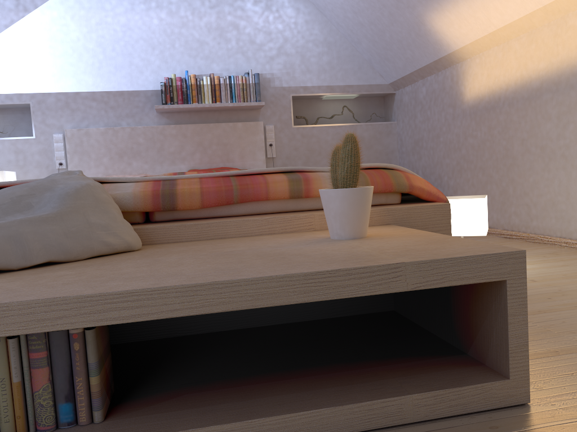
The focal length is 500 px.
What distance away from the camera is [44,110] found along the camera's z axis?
4.14 meters

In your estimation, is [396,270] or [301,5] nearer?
[396,270]

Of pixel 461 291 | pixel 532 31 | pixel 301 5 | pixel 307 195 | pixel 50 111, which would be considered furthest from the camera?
pixel 301 5

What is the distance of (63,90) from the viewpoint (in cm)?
416

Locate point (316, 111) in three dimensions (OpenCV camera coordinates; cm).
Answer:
(28, -103, 492)

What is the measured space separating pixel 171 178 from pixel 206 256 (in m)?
0.59

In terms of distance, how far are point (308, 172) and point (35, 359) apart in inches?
42.3

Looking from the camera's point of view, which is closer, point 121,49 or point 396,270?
point 396,270

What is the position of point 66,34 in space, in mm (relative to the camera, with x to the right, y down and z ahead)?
(-1842, -1510, 4141)

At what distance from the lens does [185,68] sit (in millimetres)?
4352

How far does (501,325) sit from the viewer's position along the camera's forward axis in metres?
0.98

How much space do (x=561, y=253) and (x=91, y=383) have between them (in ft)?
7.92

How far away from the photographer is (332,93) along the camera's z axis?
15.2 feet

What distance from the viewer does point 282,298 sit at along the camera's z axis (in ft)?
2.83

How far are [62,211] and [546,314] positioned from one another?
4.69 ft

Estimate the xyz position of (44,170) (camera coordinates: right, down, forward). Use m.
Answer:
(-2.03, -0.38, 4.17)

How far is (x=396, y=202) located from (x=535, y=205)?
1.65m

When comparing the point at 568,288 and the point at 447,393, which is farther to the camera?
the point at 568,288

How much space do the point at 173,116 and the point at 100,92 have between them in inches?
24.6

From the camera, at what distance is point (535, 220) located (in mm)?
2979

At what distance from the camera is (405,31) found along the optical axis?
3821mm

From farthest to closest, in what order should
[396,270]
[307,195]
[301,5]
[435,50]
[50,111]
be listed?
[301,5], [50,111], [435,50], [307,195], [396,270]

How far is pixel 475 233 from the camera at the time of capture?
2.23m
